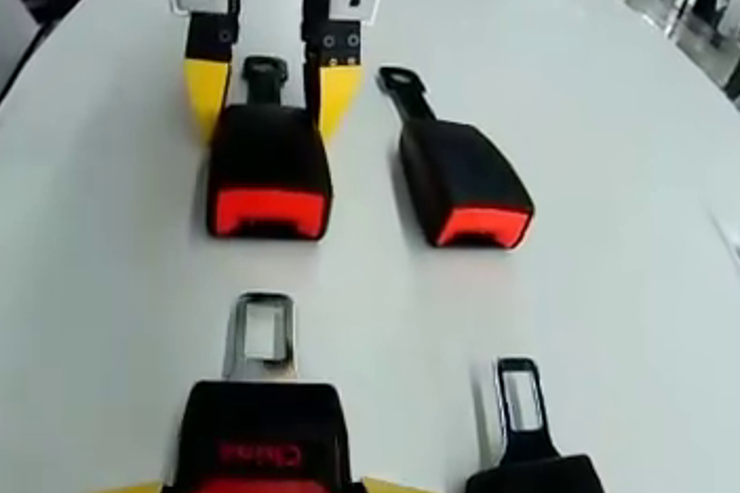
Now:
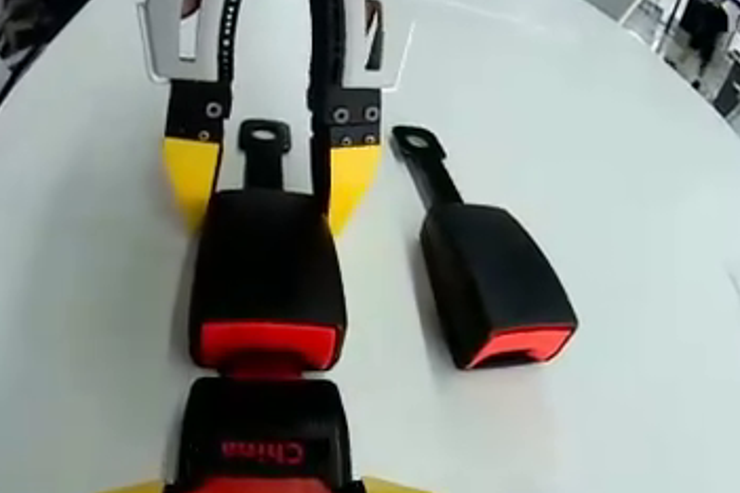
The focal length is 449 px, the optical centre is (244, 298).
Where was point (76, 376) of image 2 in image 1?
[103, 250]
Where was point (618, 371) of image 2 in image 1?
[590, 273]
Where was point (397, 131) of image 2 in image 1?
[383, 70]
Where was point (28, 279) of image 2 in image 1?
[62, 183]
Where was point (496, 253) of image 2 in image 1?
[464, 156]
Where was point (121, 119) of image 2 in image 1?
[141, 64]
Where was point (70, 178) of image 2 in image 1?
[97, 109]
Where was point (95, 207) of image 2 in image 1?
[120, 129]
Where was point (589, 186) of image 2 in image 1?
[567, 125]
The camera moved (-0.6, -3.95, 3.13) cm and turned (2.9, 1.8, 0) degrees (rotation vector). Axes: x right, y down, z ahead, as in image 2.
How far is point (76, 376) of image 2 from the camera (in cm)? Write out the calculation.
Match in image 1: (103, 250)
Lens distortion: too large to triangulate
Estimated depth ≈ 15.3 cm
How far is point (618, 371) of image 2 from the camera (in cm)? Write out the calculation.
Match in image 1: (590, 273)
Lens distortion: too large to triangulate
Estimated depth ≈ 16.0 cm
